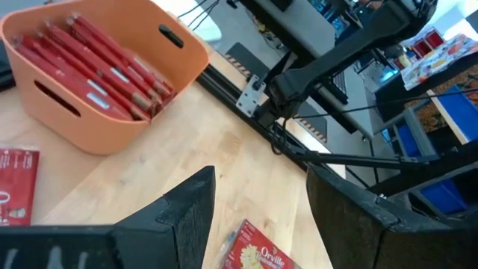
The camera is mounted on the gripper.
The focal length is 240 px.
How big a vertical shift, in the tool frame, aims the gripper at the popcorn bag located at (252, 253) in mm? Roughly is fine.

Down: 272 mm

find the forward offset of the popcorn bag located at (252, 253) from the fingertips along the gripper's pointing direction
Answer in mm. Roughly is fine.

222 mm

